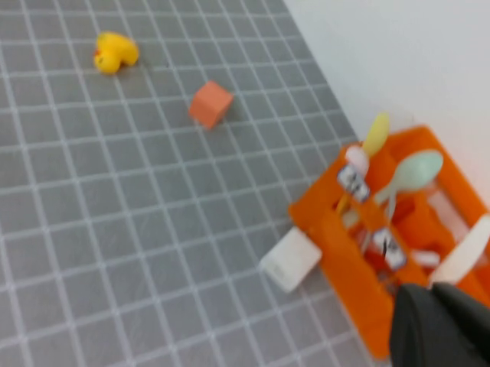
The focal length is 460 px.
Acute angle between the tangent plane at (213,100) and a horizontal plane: 3°
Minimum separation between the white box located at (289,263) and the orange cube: 6.3 inches
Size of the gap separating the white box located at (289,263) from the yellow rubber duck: 11.1 inches
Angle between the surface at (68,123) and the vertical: 90°
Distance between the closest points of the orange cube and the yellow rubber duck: 3.5 inches
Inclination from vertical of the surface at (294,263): 90°
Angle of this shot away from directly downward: 37°
